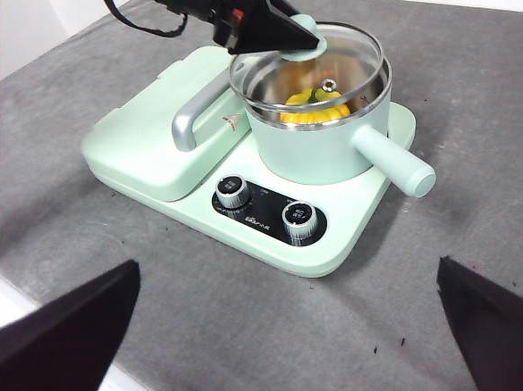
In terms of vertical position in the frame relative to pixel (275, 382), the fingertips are further up.
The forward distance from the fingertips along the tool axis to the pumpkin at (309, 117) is 0.267m.
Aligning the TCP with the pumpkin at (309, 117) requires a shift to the right.
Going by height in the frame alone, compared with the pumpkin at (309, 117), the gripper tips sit lower.
